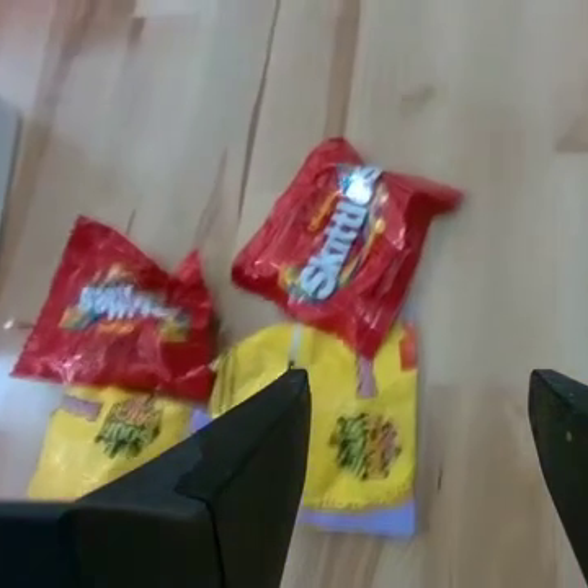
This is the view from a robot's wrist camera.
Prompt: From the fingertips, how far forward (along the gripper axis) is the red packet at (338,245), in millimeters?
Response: roughly 105 millimeters

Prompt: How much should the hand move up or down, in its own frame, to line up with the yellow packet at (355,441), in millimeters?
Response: down: 54 millimeters

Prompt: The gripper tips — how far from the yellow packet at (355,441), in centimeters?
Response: roughly 8.2 centimeters

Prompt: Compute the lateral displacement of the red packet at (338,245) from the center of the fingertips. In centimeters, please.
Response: left: 2.4 centimeters

